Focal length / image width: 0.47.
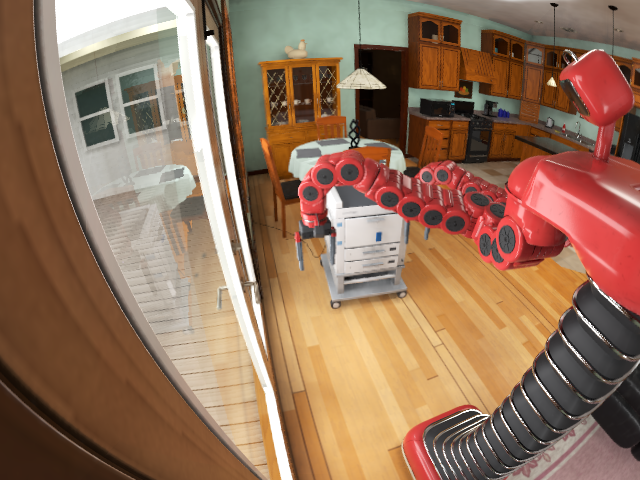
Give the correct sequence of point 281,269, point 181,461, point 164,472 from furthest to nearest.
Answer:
1. point 281,269
2. point 181,461
3. point 164,472

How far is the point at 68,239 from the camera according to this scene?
0.395 feet

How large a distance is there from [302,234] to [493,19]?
6472 millimetres

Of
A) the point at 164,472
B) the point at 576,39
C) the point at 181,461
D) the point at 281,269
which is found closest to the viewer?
the point at 164,472

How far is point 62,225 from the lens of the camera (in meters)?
0.12

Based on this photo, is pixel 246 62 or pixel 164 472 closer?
pixel 164 472

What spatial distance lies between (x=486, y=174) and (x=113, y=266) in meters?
5.63

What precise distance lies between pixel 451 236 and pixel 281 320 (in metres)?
2.03

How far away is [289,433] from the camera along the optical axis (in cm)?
141.3

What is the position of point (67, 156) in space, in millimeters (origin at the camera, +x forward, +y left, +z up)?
(118, 139, 46)

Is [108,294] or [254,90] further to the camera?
[254,90]

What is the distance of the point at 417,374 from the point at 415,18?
5.08 m

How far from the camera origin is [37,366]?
0.249 ft

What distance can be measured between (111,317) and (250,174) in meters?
4.96

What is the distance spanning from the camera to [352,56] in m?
4.22

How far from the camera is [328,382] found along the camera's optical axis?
1701 mm

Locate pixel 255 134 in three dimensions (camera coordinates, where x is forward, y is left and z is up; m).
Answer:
(4.548, 1.046, 1.710)

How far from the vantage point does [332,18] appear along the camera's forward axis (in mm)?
3806

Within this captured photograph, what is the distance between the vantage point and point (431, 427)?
1147mm

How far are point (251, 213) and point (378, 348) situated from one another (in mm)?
2397

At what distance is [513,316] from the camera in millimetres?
1998

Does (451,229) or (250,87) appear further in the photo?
(250,87)

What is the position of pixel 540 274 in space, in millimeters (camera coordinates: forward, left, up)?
(2378, -2185, -342)
